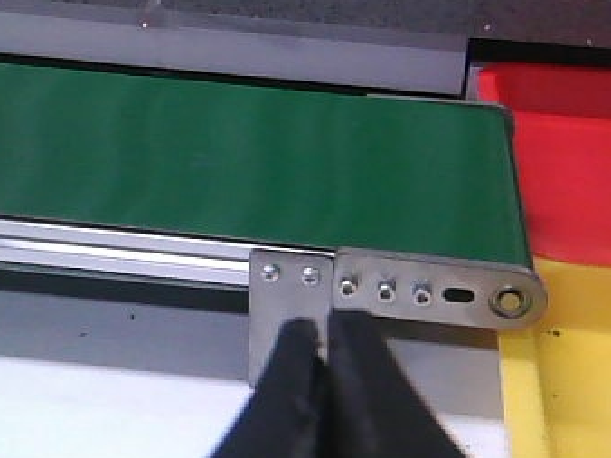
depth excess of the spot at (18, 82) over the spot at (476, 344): 65 mm.
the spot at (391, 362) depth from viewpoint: 98 mm.
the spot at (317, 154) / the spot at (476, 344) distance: 112 mm.
